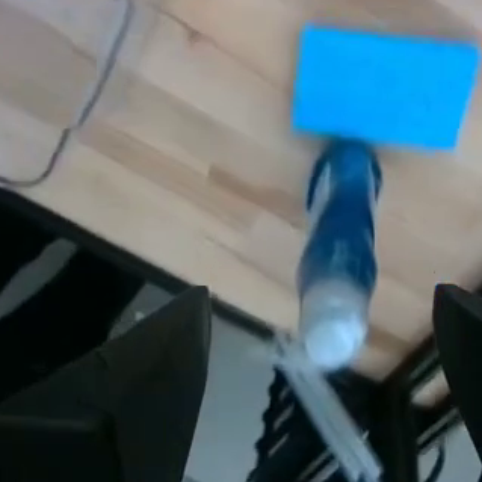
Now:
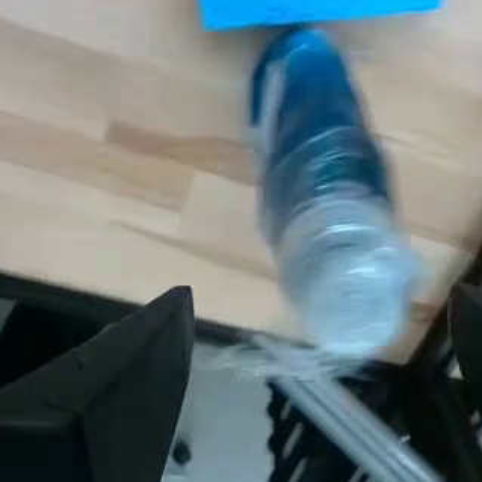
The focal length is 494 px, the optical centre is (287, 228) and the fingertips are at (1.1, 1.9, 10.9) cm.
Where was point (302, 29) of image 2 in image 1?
[357, 145]
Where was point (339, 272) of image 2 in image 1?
[329, 325]
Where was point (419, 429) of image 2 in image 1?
[376, 429]
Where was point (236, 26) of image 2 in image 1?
[314, 132]
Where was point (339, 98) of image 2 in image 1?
[359, 221]
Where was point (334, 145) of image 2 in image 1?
[346, 250]
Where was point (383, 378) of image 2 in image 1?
[360, 389]
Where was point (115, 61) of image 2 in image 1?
[228, 130]
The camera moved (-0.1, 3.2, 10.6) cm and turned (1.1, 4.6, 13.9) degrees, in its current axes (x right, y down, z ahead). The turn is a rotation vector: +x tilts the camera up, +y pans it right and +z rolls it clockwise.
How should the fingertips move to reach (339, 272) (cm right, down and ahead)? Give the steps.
In image 1: (329, 325)
Lens distortion: small
Without the rotation = (329, 325) rotated by (-1.1, -4.6, -13.9) degrees = (313, 326)
Disparity in y = 326 - 272 = 54 px
Pixels from centre = 326 - 228 = 98 px
Depth = (focal length × move down - pixels from centre × move ahead) / disparity = (494 × 3.2 - 98 × 10.6) / 54 = (1580.8 - 1038.8) / 54 = 542 / 54 = 10.0 cm
Right of the camera = (x - centre x) × depth / focal length = (339 - 287) × 10.0 / 494 = 1.1 cm
Down from the camera = (y - centre y) × depth / focal length = (272 - 228) × 10.0 / 494 = 0.9 cm
From the fingertips = (right, down, depth) - fingertips = (1.1, 0.9, 10.0) - (1.1, 1.9, 10.9) = (0.0, -1.0, -0.9) cm
Between the fingers? maybe
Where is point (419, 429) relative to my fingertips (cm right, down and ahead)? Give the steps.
In image 1: (376, 429)
Lens distortion: small
Without the rotation = (376, 429) rotated by (-1.1, -4.6, -13.9) degrees = (383, 415)
Disparity in x = 383 - 419 = -36 px
Pixels from centre = 383 - 287 = 96 px
Depth = (focal length × move right - pixels from centre × move ahead) / disparity = (494 × (-0.1) - 96 × 10.6) / (-36) = (-49.4 - 1017.6) / (-36) = -1067 / (-36) = 29.6 cm
Right of the camera = (x - centre x) × depth / focal length = (419 - 287) × 29.6 / 494 = 7.9 cm
Down from the camera = (y - centre y) × depth / focal length = (429 - 228) × 29.6 / 494 = 12.0 cm
From the fingertips = (right, down, depth) - fingertips = (7.9, 12.0, 29.6) - (1.1, 1.9, 10.9) = (6.8, 10.1, 18.7) cm
Between the fingers? no
